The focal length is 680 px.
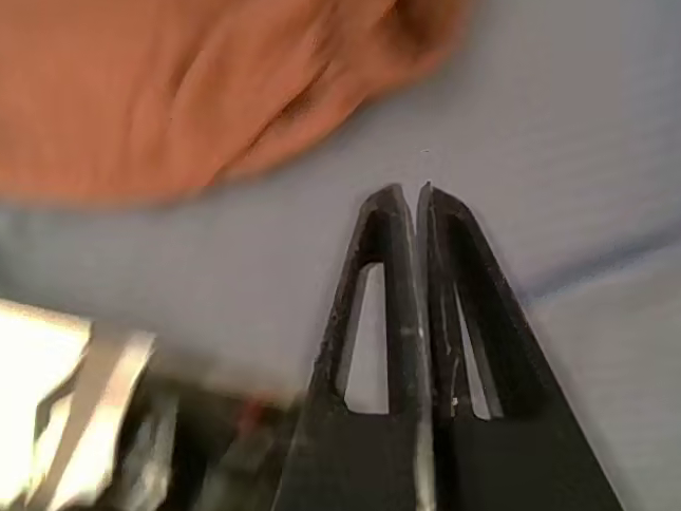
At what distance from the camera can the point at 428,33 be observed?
28.1 centimetres

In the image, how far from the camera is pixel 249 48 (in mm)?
303

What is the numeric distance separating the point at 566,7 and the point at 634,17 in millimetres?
27

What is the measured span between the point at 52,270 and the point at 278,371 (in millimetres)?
149

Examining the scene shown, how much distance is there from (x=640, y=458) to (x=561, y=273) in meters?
0.091

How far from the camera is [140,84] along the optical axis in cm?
33.5

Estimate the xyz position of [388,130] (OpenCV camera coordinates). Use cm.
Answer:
(2.1, -5.6, 30.5)

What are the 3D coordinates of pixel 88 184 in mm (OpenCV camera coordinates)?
(-131, -37, 354)

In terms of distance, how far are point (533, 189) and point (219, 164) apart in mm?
145

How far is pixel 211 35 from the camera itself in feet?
1.020

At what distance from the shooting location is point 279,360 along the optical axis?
352 millimetres

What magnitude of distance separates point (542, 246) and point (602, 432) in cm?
8.7

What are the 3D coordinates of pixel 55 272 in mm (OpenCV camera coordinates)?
(-165, 10, 396)

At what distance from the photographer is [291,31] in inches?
11.45

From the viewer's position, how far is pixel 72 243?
38.1cm

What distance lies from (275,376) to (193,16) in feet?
0.600

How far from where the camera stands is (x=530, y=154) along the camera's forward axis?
28.5 centimetres

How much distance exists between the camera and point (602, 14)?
0.267 m
